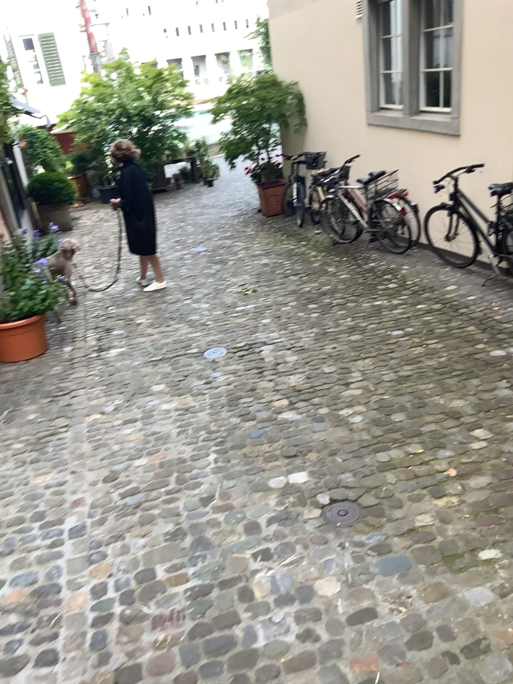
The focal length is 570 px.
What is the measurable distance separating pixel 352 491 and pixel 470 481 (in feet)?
1.81

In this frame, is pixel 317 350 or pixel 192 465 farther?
pixel 317 350

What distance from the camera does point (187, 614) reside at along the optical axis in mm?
2174

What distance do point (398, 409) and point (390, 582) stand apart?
1.35 metres

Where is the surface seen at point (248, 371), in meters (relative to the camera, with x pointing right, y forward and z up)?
(-0.05, 4.12, -0.27)

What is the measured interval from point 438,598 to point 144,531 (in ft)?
4.30

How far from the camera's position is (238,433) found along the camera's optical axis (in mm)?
3377

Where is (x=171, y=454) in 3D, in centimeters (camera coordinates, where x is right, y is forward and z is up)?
(-48, 323, -68)

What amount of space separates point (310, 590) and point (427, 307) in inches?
126

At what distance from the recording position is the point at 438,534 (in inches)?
94.0

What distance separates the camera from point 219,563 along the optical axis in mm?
2393

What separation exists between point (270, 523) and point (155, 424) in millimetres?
1232

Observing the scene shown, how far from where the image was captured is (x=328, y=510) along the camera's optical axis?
8.62 feet

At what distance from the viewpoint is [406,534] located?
2416 millimetres

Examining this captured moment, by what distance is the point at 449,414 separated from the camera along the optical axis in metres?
3.26

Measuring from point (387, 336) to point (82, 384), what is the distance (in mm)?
2339

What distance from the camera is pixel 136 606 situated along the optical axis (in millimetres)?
2244

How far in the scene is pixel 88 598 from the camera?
232 cm

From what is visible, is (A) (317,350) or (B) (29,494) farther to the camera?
(A) (317,350)

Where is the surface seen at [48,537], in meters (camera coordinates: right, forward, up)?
(-0.98, 2.69, -0.96)
